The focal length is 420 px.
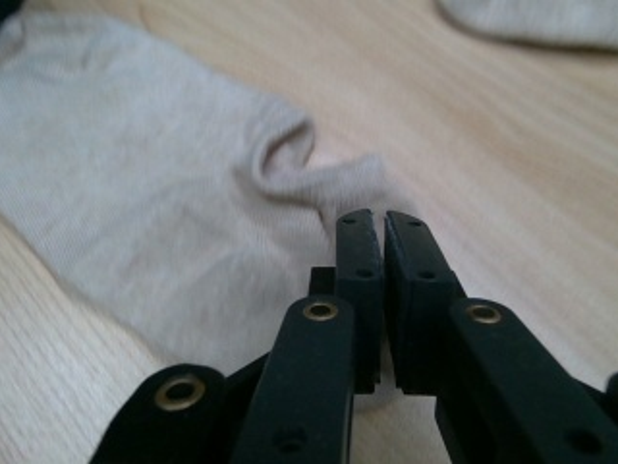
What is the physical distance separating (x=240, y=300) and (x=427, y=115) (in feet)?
0.303

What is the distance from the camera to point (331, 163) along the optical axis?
137 mm

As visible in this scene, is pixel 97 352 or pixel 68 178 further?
pixel 68 178

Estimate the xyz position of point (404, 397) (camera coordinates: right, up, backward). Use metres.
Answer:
(0.024, -0.042, -0.104)

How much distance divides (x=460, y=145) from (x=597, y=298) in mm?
64

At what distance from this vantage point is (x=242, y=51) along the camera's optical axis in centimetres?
16.3

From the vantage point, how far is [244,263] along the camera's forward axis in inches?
4.75

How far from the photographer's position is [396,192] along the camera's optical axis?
131 mm

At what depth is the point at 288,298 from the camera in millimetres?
113

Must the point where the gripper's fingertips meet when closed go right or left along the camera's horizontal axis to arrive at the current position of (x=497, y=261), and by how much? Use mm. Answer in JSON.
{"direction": "right", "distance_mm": 38}

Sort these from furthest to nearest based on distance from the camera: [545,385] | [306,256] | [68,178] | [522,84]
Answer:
[522,84]
[68,178]
[306,256]
[545,385]

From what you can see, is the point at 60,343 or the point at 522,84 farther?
the point at 522,84

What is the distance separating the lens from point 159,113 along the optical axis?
141 millimetres

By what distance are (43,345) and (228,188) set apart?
6.2 centimetres

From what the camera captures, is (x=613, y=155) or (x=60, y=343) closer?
(x=60, y=343)

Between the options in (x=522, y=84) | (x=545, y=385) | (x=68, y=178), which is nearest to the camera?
(x=545, y=385)

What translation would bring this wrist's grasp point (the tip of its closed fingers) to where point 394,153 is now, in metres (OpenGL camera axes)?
(0.011, 0.033, -0.029)

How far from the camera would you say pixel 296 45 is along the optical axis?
0.540 ft

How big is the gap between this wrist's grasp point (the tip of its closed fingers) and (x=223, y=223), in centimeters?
4.6

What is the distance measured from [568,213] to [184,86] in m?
0.136

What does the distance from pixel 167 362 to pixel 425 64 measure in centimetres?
13.8

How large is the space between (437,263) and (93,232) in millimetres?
98

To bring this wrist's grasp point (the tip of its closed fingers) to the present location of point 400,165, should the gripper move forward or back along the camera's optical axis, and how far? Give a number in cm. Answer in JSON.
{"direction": "forward", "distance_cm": 2.6}

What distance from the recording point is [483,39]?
0.169 m

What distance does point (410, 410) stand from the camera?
0.338 feet

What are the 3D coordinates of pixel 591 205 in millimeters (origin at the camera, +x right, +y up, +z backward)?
(94, 9, -131)

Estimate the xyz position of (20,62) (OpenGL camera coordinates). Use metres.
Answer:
(-0.097, 0.057, -0.149)
